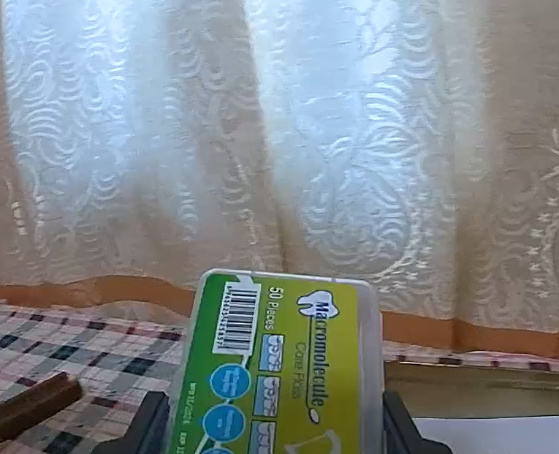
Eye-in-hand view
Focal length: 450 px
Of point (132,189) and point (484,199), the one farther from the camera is point (132,189).
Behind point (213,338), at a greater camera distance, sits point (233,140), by 24.7 cm.
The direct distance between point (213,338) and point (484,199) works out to 29.4 cm.
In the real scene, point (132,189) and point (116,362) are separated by 17.3 cm, point to point.
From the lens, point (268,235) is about 38.3 cm away.
